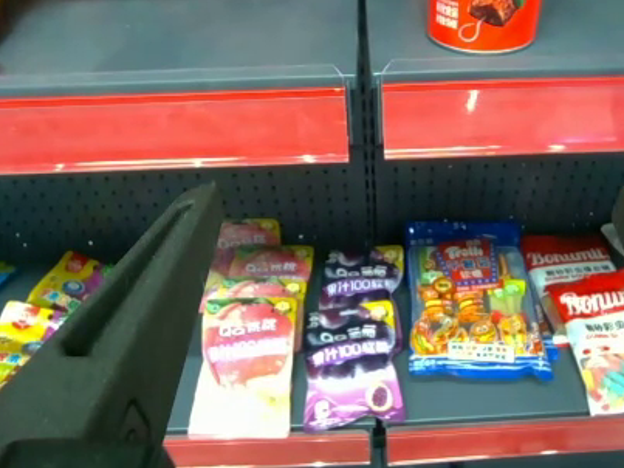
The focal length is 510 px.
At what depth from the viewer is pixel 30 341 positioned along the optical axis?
74.0 centimetres

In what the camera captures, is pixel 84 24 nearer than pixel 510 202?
Yes

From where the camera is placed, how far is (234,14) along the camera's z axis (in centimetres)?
36.3

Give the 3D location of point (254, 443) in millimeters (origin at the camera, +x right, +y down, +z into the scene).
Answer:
(-61, 233, 575)

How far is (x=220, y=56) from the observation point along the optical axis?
0.306m

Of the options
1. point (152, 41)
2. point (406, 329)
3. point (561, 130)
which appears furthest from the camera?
point (406, 329)

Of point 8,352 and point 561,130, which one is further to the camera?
point 8,352

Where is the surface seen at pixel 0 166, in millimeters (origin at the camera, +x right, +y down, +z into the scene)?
(-176, -39, 313)

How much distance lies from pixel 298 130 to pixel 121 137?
0.326 ft

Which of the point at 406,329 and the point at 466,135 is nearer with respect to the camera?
the point at 466,135

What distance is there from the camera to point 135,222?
2.661 ft

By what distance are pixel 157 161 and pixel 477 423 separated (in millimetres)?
446

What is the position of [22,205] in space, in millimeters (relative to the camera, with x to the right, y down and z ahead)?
(-429, -44, 817)

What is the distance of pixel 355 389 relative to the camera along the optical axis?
573mm

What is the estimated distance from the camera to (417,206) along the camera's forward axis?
2.368 ft

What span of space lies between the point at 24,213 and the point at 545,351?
77.6 cm

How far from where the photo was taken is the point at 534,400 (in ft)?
1.801

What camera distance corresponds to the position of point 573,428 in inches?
21.07

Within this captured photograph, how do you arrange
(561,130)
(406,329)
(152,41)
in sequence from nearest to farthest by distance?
(561,130)
(152,41)
(406,329)

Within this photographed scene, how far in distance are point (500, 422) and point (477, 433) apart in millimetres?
29

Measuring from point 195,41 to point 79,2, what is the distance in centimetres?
14.3

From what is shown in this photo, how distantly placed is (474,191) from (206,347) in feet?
1.370

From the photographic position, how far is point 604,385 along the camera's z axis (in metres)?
0.541
